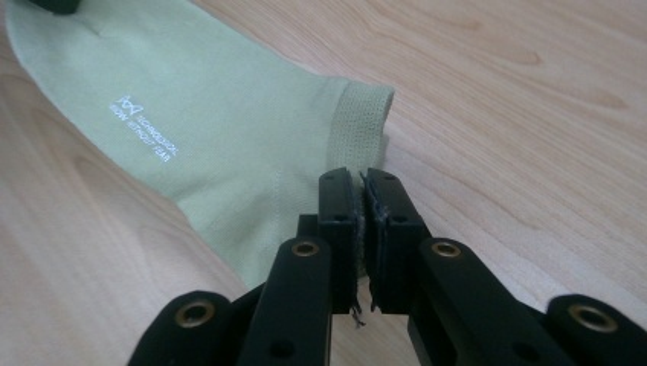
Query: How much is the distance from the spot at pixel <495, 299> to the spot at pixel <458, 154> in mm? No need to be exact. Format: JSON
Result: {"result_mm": 131}
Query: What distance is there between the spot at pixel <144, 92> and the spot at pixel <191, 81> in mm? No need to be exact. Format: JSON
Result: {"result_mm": 21}
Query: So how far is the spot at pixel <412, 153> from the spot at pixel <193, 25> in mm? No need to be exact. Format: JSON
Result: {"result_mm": 131}
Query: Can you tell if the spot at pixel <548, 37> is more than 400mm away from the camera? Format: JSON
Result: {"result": false}
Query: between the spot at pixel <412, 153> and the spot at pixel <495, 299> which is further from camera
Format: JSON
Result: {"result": "spot at pixel <412, 153>"}
